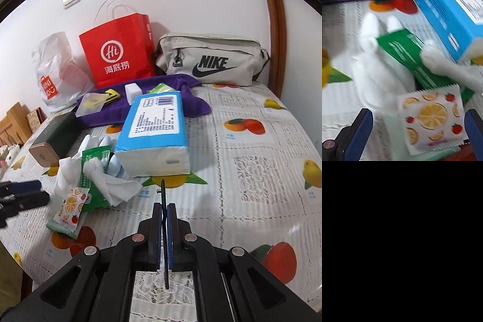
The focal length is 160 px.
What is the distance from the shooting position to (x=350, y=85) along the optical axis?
173mm

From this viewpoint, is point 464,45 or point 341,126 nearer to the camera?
point 341,126

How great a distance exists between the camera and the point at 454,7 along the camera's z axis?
0.190 meters

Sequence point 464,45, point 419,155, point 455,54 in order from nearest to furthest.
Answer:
1. point 419,155
2. point 464,45
3. point 455,54

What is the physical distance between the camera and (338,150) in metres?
0.074

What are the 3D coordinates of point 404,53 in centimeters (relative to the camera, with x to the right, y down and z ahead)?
(0.2, -3.1, 18.6)

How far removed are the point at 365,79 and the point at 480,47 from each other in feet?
0.504

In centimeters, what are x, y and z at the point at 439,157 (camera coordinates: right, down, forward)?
(3.5, 7.7, 14.6)

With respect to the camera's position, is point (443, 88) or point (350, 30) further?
point (350, 30)

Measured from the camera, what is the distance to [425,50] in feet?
0.576

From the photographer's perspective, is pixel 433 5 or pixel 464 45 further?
pixel 433 5

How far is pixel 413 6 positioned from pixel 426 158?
236 millimetres

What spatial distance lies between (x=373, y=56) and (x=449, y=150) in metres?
0.120

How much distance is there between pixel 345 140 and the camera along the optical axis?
81mm

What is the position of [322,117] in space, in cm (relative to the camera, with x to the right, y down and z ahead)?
(-8.2, 3.8, 15.0)

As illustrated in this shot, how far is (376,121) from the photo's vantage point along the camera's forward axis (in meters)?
0.161

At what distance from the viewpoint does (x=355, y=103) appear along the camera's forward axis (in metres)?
0.165

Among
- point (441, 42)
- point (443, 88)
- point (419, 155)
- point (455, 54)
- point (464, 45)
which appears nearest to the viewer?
point (419, 155)

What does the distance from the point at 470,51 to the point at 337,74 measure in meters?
0.165

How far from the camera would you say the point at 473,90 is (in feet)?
0.613

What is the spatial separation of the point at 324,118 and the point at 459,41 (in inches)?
7.10

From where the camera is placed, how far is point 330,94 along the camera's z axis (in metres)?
0.163

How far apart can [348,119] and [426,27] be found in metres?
0.175
